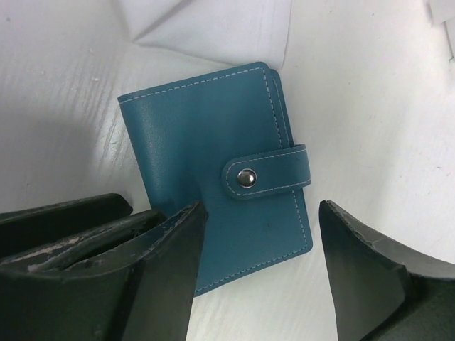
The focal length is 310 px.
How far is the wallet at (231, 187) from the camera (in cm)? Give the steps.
Physical size: about 10.3 cm
Endpoints: (196, 76), (257, 270)
Size in pixels = sqrt((257 - 196)^2 + (270 - 76)^2) = 203 px
Depth = focal length * physical size / size in pixels = 310 * 10.3 / 203 = 15.7 cm
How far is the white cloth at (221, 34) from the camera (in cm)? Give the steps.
Physical size: about 7.7 cm
Endpoints: (129, 34), (287, 34)
Size in pixels = 287 - 129 = 158 px
Depth = focal length * physical size / size in pixels = 310 * 7.7 / 158 = 15.1 cm
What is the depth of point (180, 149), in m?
0.14
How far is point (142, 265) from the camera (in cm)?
7.4
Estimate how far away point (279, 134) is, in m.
0.15
